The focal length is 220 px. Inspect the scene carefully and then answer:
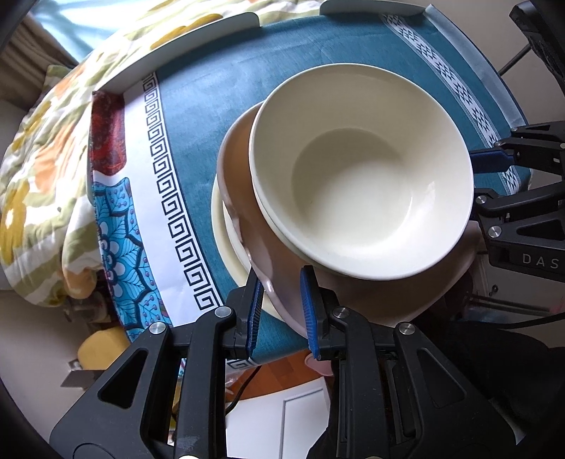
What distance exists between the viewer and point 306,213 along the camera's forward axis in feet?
0.421

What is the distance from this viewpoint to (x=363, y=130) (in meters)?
0.134

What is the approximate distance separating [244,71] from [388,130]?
0.198 metres

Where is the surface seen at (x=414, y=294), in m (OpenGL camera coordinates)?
(0.077, -0.045, -0.105)

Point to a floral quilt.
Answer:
[42, 141]

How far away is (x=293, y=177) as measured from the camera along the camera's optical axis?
0.438 feet

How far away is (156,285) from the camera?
18.7 cm

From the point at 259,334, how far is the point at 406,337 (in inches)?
5.72

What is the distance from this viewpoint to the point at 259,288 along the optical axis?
9.7 cm

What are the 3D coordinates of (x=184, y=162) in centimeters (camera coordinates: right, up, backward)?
(-10.3, 5.6, -20.7)

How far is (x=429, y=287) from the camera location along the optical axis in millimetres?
102

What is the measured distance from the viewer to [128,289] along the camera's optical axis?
7.24 inches

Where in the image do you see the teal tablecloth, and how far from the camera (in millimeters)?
(211,88), 222 millimeters

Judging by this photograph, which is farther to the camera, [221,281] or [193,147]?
[193,147]

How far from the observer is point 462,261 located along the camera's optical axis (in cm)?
9.7

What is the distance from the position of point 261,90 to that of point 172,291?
23.7 centimetres

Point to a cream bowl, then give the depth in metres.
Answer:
(360, 176), 0.131 metres

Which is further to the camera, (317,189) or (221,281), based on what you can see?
(221,281)

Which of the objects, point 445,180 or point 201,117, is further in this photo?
point 201,117

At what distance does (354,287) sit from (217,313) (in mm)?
80
